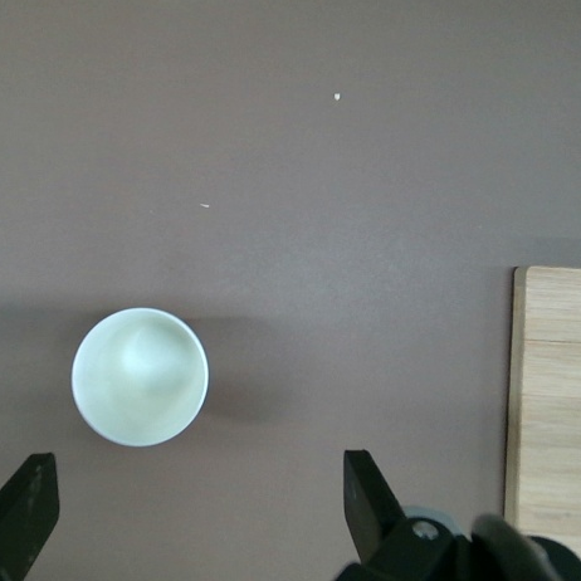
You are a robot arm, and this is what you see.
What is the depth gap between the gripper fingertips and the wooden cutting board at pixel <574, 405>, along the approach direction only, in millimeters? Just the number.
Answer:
164
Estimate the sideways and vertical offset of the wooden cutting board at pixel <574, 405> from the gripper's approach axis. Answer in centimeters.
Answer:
25.0 to the right / 4.6 down
